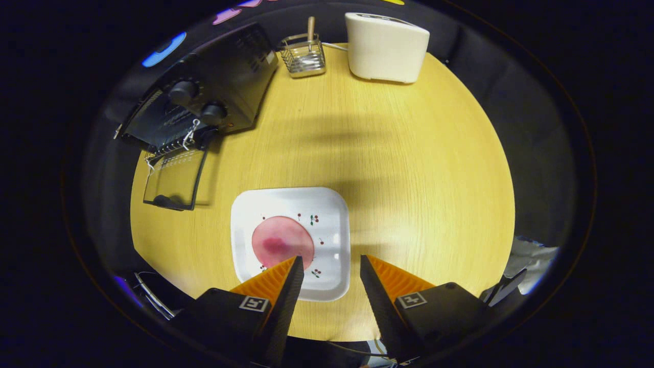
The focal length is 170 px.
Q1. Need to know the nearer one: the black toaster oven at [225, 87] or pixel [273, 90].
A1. The black toaster oven at [225, 87].

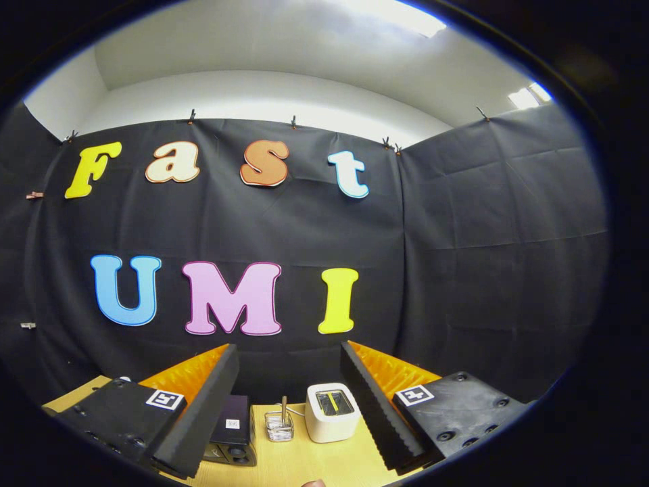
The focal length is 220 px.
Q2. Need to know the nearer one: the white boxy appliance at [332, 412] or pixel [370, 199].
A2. The white boxy appliance at [332, 412].

